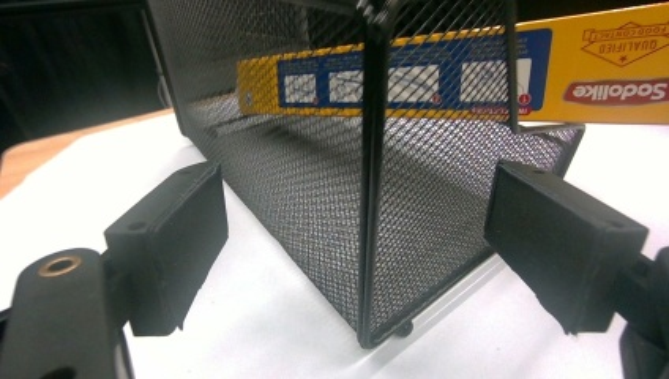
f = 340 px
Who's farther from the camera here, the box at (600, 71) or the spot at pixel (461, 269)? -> The spot at pixel (461, 269) sits farther back.
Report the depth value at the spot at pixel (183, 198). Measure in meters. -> Depth: 0.082 m.
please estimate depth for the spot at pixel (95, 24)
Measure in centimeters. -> About 114.6 cm from the camera.
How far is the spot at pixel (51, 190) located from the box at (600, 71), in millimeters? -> Just about 407 mm.
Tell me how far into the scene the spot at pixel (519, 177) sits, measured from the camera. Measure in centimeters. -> It's roughly 9.2 cm from the lens.
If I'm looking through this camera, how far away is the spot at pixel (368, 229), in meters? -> The camera is 0.122 m from the spot at pixel (368, 229).
